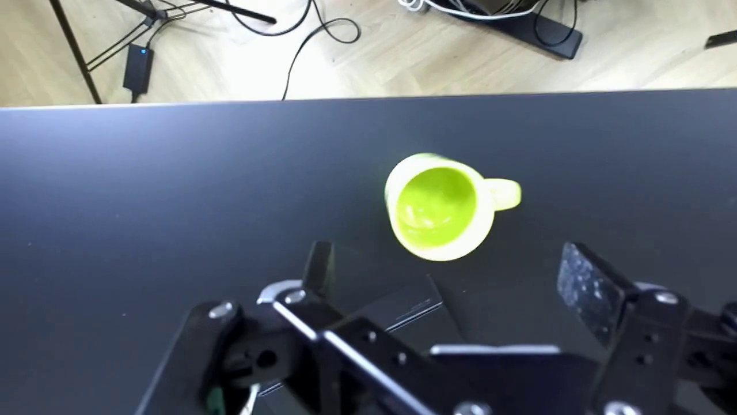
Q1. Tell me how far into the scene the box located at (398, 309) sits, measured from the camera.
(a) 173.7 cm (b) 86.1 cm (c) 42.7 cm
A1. (c)

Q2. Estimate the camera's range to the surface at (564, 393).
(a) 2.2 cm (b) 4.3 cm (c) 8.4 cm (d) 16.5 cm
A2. (c)

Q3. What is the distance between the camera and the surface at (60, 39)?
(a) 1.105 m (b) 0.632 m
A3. (a)

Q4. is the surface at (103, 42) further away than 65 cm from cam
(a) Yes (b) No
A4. (a)

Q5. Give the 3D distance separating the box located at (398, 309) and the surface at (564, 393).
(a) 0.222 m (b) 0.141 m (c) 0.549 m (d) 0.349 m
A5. (d)

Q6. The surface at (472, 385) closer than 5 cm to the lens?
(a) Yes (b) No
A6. (b)

